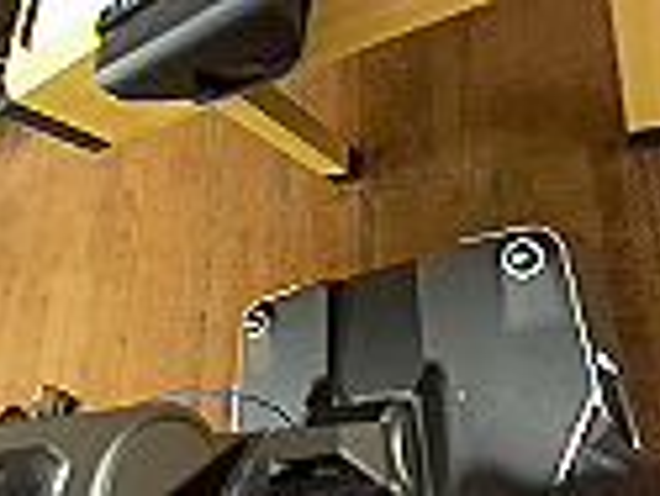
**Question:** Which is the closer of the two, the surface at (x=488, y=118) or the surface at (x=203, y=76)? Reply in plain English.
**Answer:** The nearer to the camera, of the surface at (x=488, y=118) and the surface at (x=203, y=76), is the surface at (x=203, y=76).

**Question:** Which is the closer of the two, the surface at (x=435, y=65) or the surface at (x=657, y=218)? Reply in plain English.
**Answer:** The nearer to the camera, of the surface at (x=435, y=65) and the surface at (x=657, y=218), is the surface at (x=657, y=218).

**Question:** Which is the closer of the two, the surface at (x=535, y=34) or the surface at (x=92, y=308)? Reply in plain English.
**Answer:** The nearer to the camera, of the surface at (x=535, y=34) and the surface at (x=92, y=308), is the surface at (x=535, y=34).

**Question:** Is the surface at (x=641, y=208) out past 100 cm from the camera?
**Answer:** No

